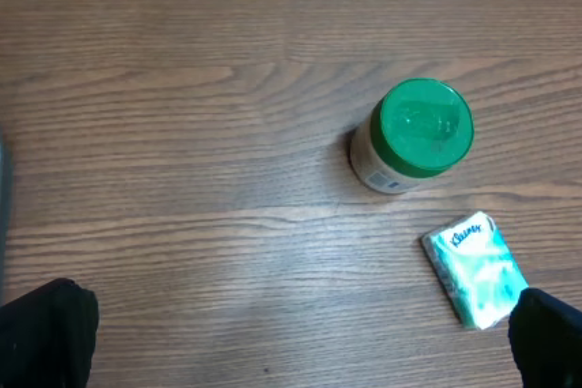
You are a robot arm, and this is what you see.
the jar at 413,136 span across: 6.0 cm
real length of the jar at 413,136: 9.5 cm
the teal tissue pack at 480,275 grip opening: 5.6 cm
